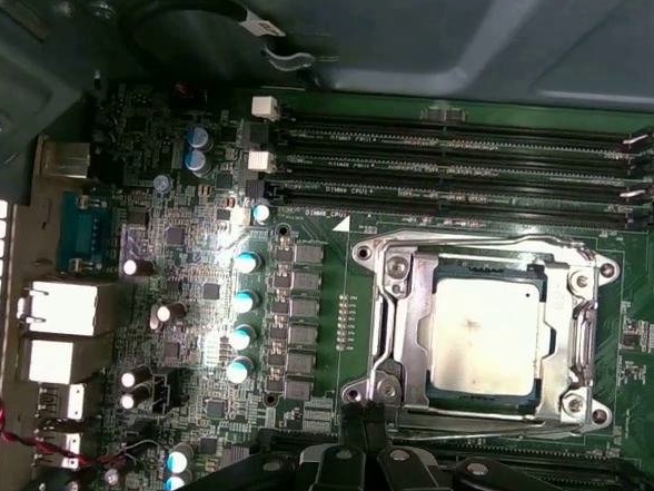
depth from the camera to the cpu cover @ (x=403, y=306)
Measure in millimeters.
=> 166 mm
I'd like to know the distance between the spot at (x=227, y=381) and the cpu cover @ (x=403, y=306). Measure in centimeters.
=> 7.5 cm
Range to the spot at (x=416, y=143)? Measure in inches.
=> 6.8 in
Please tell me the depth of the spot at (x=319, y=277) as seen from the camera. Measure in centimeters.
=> 16.8 cm
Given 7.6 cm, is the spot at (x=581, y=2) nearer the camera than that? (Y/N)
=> N
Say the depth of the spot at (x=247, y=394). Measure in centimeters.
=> 17.2 cm
